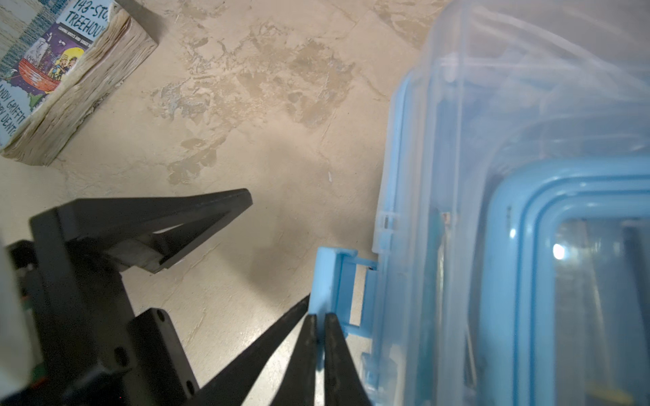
From where the picture was taken, the blue latch near (330, 274) is about 0.101 m away.
The front-to-back separation from the spot at (84, 251) back to the spot at (370, 30) is 0.137 m.
The distance from the illustrated paperback book near (60, 81) to the blue latch near (330, 274) is 0.368 m.
The distance from the camera to the illustrated paperback book near (60, 81) is 0.255 m.
As far as I can tell, the spot at (529, 340) is 0.065 m from the camera.
